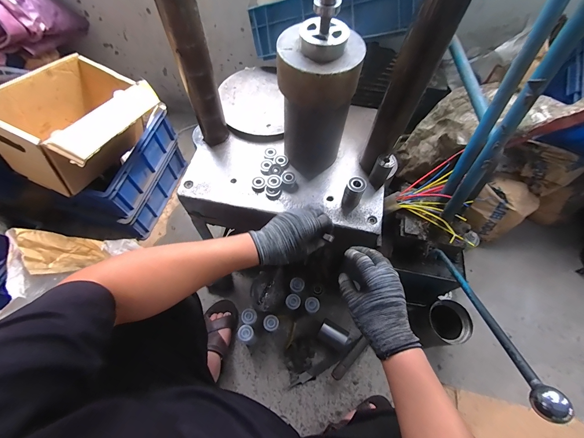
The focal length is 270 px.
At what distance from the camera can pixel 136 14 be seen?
1.020 m

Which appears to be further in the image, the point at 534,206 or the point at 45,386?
the point at 534,206

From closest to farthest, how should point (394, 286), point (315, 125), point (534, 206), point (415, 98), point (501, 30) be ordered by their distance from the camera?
point (394, 286)
point (415, 98)
point (315, 125)
point (501, 30)
point (534, 206)

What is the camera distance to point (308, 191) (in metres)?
0.621

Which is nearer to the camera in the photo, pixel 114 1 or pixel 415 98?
pixel 415 98

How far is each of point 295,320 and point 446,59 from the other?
974 millimetres

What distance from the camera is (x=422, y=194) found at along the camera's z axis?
675 mm

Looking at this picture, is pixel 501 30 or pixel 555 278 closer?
pixel 501 30

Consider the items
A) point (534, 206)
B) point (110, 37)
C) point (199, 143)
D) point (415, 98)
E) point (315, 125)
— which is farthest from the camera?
point (110, 37)

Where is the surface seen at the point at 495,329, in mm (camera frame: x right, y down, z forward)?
(260, 141, 349)

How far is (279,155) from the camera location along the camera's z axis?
657mm

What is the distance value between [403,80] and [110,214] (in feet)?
3.354

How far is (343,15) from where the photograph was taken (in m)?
0.655

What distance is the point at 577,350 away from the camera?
34.64 inches

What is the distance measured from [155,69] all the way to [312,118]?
1050 mm

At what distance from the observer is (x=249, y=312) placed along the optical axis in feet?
2.627

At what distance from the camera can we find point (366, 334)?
15.50 inches

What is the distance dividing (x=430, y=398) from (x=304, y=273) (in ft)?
2.022

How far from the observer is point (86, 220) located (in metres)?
1.002

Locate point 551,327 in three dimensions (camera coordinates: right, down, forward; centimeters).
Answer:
(86.8, 36.4, 91.4)

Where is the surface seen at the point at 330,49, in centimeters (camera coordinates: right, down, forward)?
(6.0, -26.5, 42.7)

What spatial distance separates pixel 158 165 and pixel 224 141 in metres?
0.454

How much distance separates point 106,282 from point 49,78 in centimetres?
70.2
